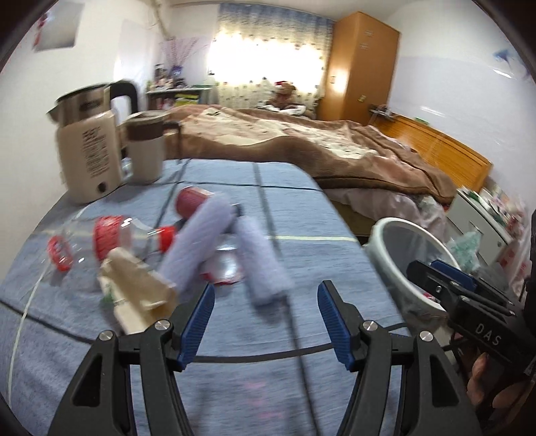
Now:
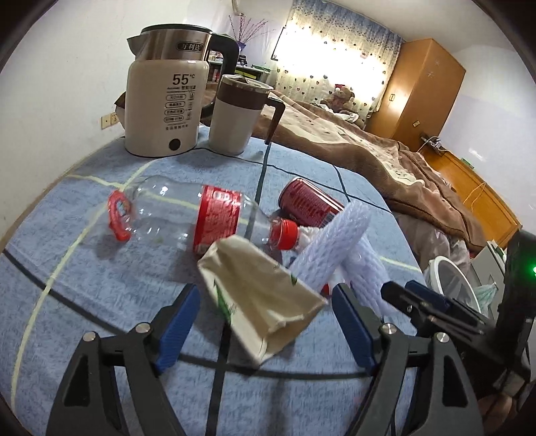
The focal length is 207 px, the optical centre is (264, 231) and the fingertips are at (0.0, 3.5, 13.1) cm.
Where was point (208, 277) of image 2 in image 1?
[103, 282]
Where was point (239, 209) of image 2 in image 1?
[117, 228]
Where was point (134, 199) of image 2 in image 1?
[65, 239]
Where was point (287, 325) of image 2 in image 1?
[155, 310]
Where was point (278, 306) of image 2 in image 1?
[148, 295]
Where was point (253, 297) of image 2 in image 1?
[136, 291]
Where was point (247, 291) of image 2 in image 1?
[132, 287]
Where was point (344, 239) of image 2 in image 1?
[201, 230]
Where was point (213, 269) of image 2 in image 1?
[108, 276]
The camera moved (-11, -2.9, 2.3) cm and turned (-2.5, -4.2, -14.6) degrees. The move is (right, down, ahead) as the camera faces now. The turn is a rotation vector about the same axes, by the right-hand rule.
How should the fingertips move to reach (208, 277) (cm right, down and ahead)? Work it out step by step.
In image 1: (103, 282)
Lens distortion: too large to triangulate
Depth by eye ≈ 13.8 cm
Right of the camera ≈ -3.9 cm
Down from the camera ≈ 3.2 cm
From the fingertips = (right, down, depth) - fingertips = (-3.9, 3.2, 13.8) - (0.0, 3.5, 13.1) = (-3.9, -0.3, 0.7) cm
Between the fingers? maybe
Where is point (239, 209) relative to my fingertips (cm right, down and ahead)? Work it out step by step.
In image 1: (117, 228)
Lens distortion: too large to triangulate
Depth by eye ≈ 15.8 cm
Right of the camera = (x - centre x) * depth / focal length = (239 - 264) * 15.8 / 207 = -1.9 cm
Down from the camera = (y - centre y) * depth / focal length = (209 - 231) * 15.8 / 207 = -1.7 cm
From the fingertips = (right, down, depth) - fingertips = (-1.9, -1.7, 15.8) - (0.0, 3.5, 13.1) = (-1.9, -5.2, 2.7) cm
Between the fingers? no
